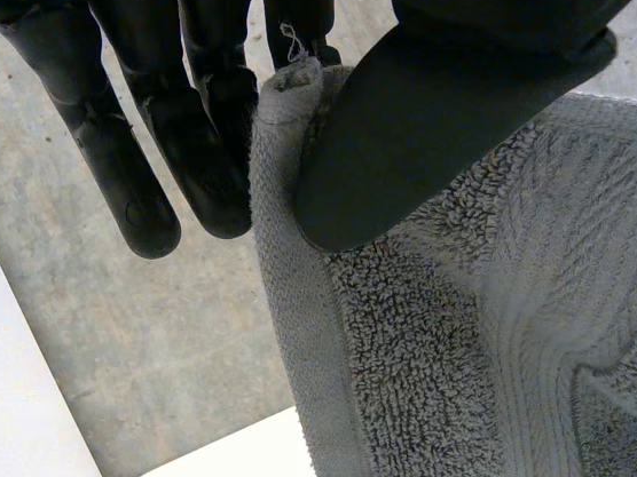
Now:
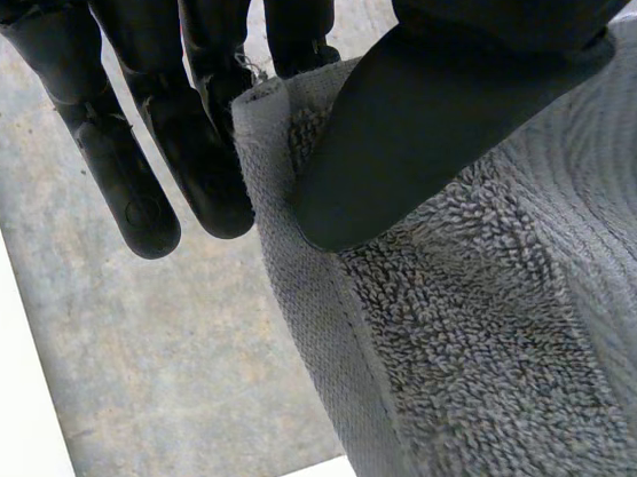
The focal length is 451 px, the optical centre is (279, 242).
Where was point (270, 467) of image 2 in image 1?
[267, 405]
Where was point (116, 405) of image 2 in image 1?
[112, 364]
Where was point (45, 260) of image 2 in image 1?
[22, 231]
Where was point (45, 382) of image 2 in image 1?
[39, 350]
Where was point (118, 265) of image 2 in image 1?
[97, 230]
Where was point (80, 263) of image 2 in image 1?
[58, 231]
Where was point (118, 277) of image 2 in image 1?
[98, 241]
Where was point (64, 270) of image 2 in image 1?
[43, 240]
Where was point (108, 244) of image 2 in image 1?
[84, 209]
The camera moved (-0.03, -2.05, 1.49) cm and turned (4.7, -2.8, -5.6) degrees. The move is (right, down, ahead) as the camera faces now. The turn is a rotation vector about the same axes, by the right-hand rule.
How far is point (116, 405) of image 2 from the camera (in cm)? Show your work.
Same point in image 1: (112, 364)
Lens distortion: small
Without the rotation = (112, 364) rotated by (-4.7, 2.8, 5.6) degrees = (120, 386)
Disparity in y = 386 - 405 = -19 px
Pixels from centre = 386 - 242 = 144 px
Depth = (focal length · move down - pixels from centre · move ahead) / disparity = (451 · (-2.05) - 144 · 1.49) / (-19) = (-924.55 - 214.56) / (-19) = -1139.11 / (-19) = 60.0 cm
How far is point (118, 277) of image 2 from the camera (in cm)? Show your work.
Same point in image 1: (98, 241)
Lens distortion: small
Without the rotation = (98, 241) rotated by (-4.7, 2.8, 5.6) degrees = (122, 261)
Disparity in y = 261 - 277 = -16 px
Pixels from centre = 261 - 242 = 19 px
Depth = (focal length · move down - pixels from centre · move ahead) / disparity = (451 · (-2.05) - 19 · 1.49) / (-16) = (-924.55 - 28.31) / (-16) = -952.86 / (-16) = 59.6 cm
